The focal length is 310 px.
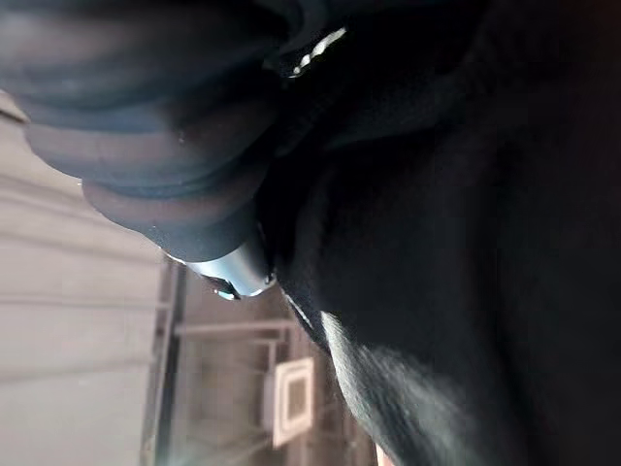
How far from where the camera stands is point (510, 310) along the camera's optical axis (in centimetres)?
5.4

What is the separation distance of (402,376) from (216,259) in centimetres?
4.9

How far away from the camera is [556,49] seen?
64mm

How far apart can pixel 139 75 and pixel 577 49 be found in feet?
0.28

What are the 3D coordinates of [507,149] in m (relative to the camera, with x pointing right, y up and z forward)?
(0.043, 0.020, 0.061)

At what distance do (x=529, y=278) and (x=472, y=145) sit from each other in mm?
29

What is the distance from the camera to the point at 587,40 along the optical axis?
0.06 meters

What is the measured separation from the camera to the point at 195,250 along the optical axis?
2.76 inches

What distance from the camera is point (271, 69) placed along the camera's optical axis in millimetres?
65

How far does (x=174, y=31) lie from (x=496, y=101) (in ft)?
0.21

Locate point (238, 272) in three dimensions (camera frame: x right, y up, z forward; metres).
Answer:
(-0.015, -0.006, 0.080)

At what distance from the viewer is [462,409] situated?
2.22 inches

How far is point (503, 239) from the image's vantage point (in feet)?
0.18

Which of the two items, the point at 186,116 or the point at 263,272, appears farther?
the point at 263,272

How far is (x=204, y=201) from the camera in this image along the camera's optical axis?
2.48 inches

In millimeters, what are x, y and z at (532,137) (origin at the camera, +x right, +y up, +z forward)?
(48, 22, 61)

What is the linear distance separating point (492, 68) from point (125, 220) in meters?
0.09

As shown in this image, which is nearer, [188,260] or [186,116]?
[186,116]

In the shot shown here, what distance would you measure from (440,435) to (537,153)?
0.06 meters

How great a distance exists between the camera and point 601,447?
44mm
